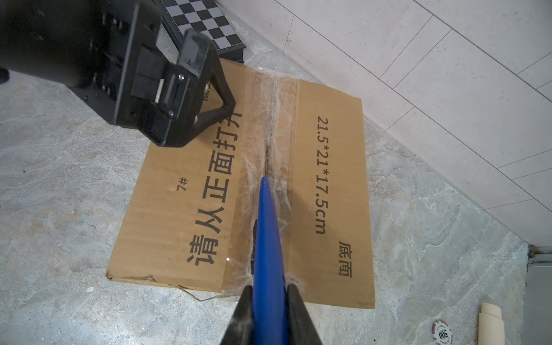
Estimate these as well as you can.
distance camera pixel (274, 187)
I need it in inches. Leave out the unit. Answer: 6.8
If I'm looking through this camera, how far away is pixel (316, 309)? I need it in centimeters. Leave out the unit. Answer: 32.6
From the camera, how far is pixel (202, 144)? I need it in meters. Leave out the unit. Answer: 0.172
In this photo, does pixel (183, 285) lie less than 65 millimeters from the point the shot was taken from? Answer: no
